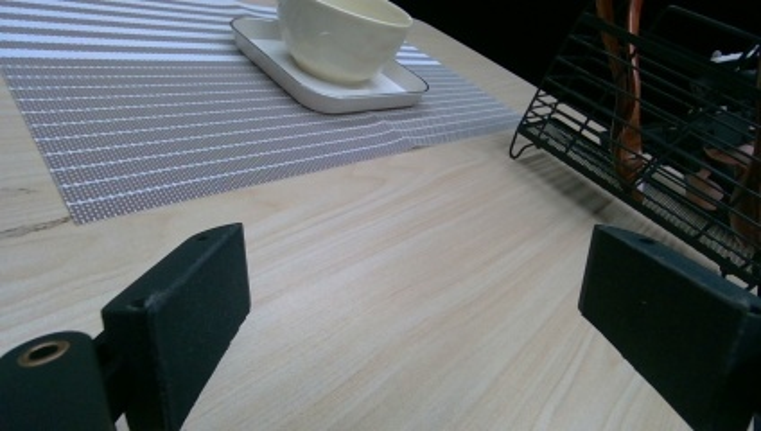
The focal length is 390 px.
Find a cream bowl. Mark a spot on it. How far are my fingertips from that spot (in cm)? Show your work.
Where the fingertips would meet: pixel (413, 241), depth ≈ 11.4 cm
Cream bowl: pixel (341, 35), depth ≈ 30.3 cm
Forward = object depth - fingertip depth = 30.3 - 11.4 = 18.9 cm
Right of the fingertips ≈ -4.0 cm
Down from the fingertips ≈ -14.8 cm
Straight-line distance = √(forward² + right² + down²) = √(18.9² + (-4.0)² + (-14.8)²) = 24.3 cm
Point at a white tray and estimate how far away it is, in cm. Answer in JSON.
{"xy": [368, 97], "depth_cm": 31.5}
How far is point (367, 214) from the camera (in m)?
0.228
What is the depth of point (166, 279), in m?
0.066
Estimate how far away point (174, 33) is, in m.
0.330
